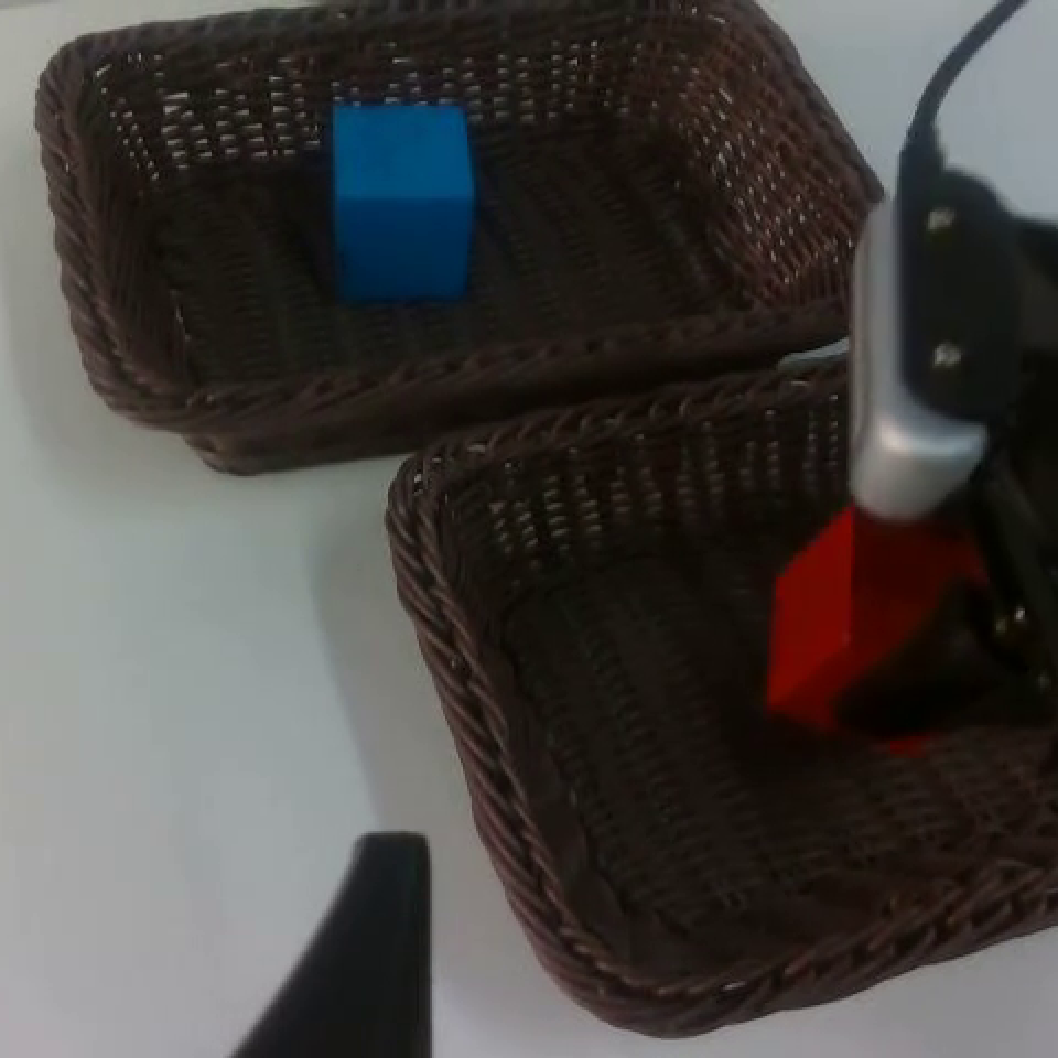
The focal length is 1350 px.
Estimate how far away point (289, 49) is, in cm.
52.6
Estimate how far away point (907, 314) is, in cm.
28.8
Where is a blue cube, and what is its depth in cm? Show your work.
Position in the image: (404, 175)
Opposite edges: (403, 106), (403, 298)
Span in pixels = 298 - 106 = 192 px
True span: about 6.9 cm
Depth = focal length * true span / span in pixels = 1350 * 6.9 / 192 = 48.5 cm
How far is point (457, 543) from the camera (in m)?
0.431
